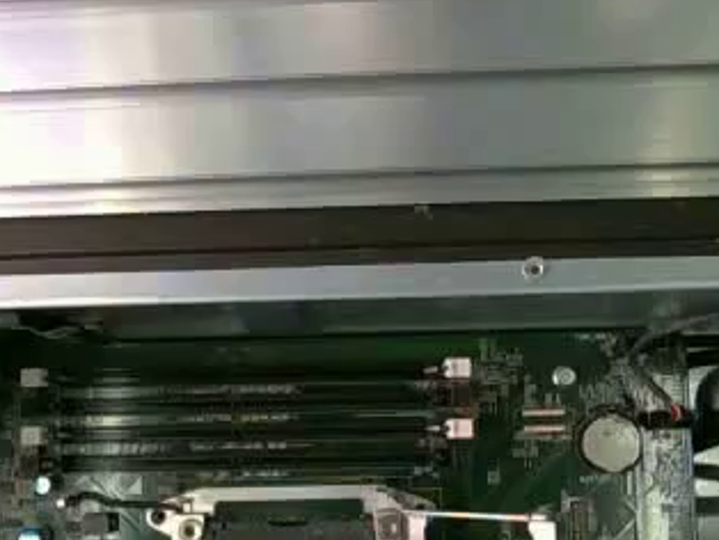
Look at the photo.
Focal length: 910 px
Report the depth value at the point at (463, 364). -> Around 30.9 centimetres.
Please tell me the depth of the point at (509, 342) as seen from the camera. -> Around 32.9 centimetres.
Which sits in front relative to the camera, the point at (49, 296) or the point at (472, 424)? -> The point at (49, 296).
